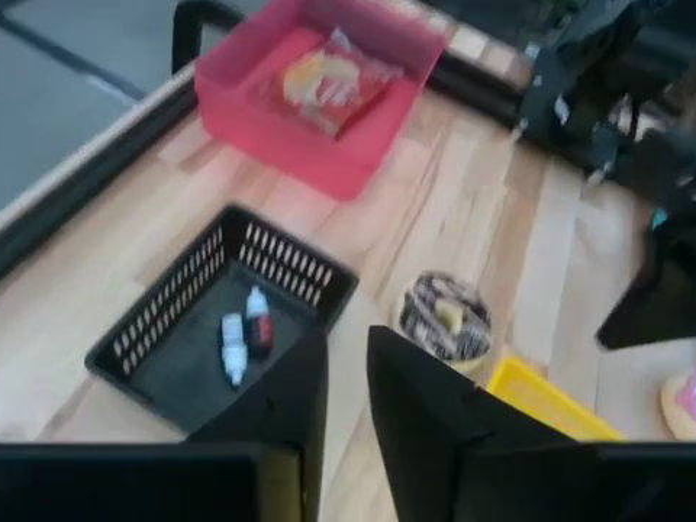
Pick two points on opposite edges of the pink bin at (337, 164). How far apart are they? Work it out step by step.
True size ≈ 20.1 cm
Opposite edges: (232, 33), (400, 124)
Size in the image = √((400 - 232)² + (124 - 33)²) = 191 px
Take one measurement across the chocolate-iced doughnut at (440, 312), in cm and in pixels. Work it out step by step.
True size ≈ 7.9 cm
Opposite edges: (403, 291), (490, 343)
Size in the image = √((490 - 403)² + (343 - 291)²) = 101 px
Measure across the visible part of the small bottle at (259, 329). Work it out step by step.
True size ≈ 5.7 cm
Opposite edges: (255, 286), (262, 358)
Size in the image = √((262 - 255)² + (358 - 286)²) = 72 px
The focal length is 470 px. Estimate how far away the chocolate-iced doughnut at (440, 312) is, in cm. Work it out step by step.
Distance = focal length · true size / size in the image = 470 · 7.9 / 101 = 36.8 cm
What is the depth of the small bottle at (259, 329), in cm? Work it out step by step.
Distance = focal length · true size / size in the image = 470 · 5.7 / 72 = 37.2 cm
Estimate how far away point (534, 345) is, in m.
0.410
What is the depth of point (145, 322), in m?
0.307
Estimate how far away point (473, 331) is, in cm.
36.8
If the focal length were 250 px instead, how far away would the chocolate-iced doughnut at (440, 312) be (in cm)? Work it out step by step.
Distance = focal length · true size / size in the image = 250 · 7.9 / 101 = 19.6 cm
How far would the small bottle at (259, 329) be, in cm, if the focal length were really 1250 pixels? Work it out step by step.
Distance = focal length · true size / size in the image = 1250 · 5.7 / 72 = 99.0 cm
